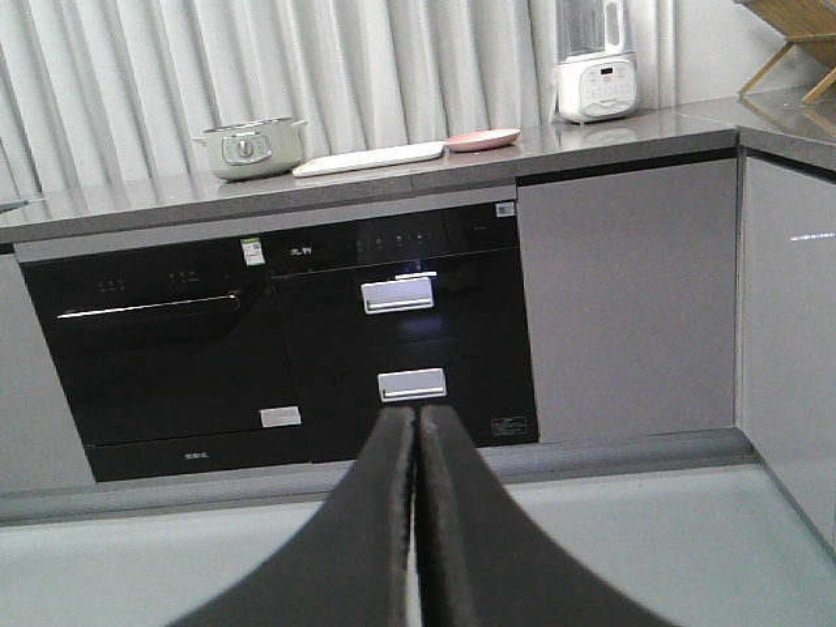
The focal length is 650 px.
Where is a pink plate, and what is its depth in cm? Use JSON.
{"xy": [483, 140], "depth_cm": 154.9}
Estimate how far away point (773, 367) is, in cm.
132.5
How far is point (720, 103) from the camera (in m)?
1.755
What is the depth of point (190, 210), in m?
1.472
